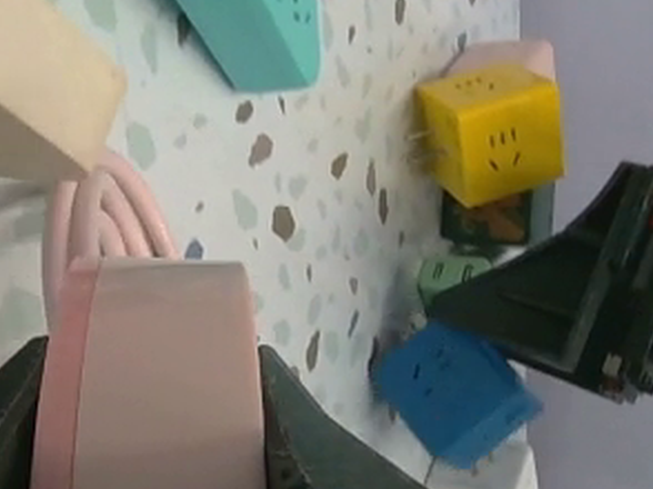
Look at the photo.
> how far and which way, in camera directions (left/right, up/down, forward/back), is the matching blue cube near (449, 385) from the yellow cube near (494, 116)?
1.2 inches to the left, 5.5 inches down, 0.8 inches back
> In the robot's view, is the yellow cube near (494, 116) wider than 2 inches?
Yes
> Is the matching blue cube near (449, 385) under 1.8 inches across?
No
